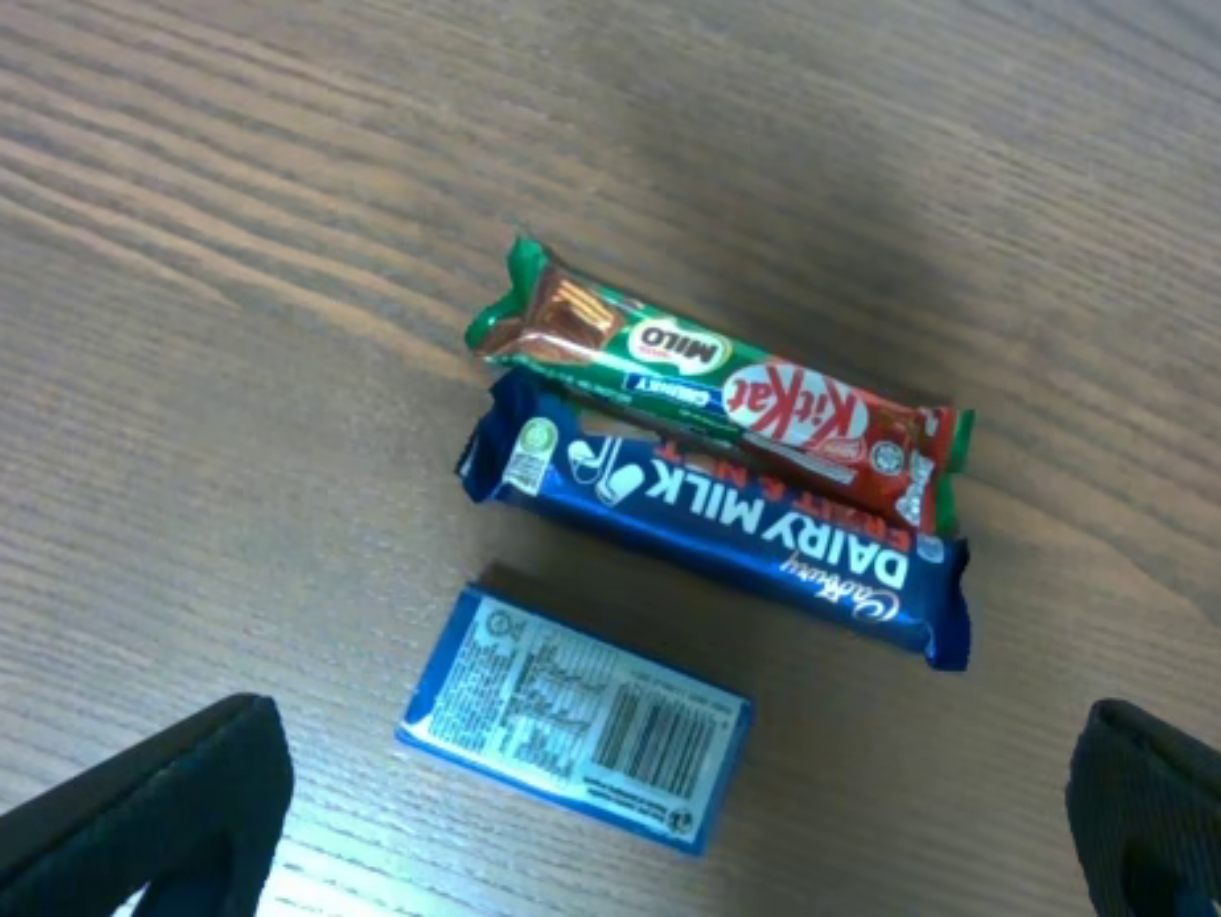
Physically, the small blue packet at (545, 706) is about 7.4 cm in length.
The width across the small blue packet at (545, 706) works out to 3.6 cm.
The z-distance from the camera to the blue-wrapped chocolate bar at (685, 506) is 22.2 cm.
